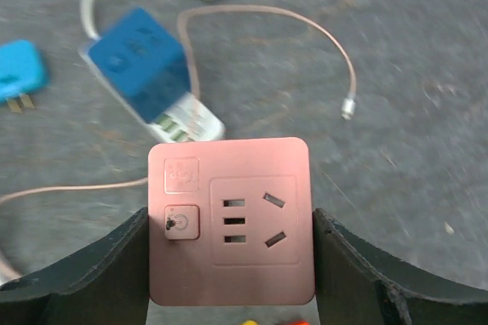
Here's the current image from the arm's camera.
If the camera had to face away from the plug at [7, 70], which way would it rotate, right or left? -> Right
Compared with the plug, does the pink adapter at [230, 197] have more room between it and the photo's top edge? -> Yes
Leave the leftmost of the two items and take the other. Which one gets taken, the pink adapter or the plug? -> The pink adapter
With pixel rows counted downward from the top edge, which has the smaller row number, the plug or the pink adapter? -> The plug
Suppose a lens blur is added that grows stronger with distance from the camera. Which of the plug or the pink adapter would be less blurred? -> The pink adapter
